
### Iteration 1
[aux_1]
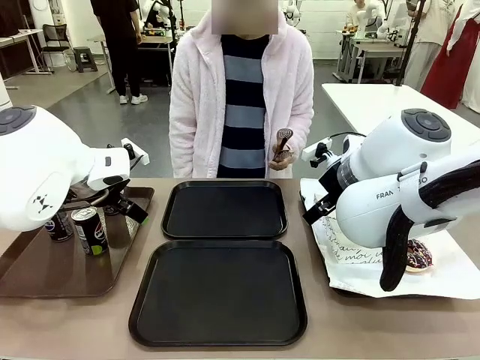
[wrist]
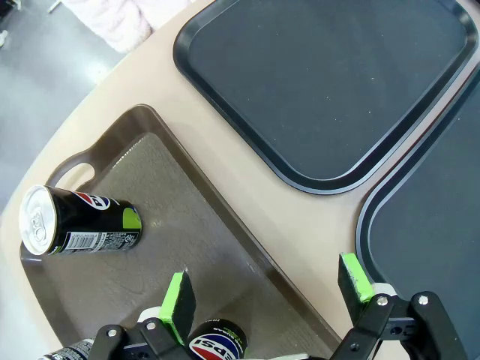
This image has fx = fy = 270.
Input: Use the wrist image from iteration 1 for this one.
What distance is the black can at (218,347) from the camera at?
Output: 18.0 centimeters.

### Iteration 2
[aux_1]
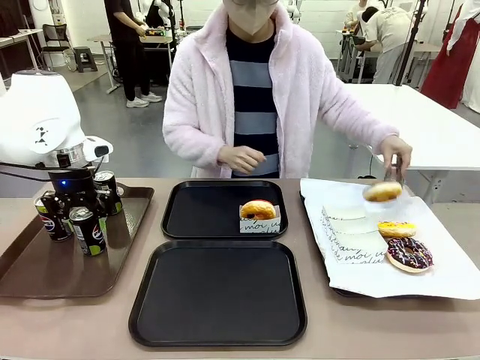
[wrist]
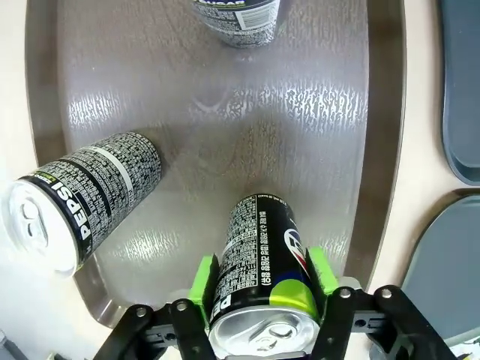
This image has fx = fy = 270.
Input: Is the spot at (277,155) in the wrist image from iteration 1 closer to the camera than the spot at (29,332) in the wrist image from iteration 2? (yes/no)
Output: Yes.
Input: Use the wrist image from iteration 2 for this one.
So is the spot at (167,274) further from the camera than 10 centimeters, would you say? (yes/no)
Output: Yes.
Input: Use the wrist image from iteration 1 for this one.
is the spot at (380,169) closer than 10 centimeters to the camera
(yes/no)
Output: No.
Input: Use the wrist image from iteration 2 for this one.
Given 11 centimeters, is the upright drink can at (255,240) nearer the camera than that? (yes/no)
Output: No.
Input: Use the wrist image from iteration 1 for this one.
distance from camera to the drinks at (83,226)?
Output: 17.8 centimeters.
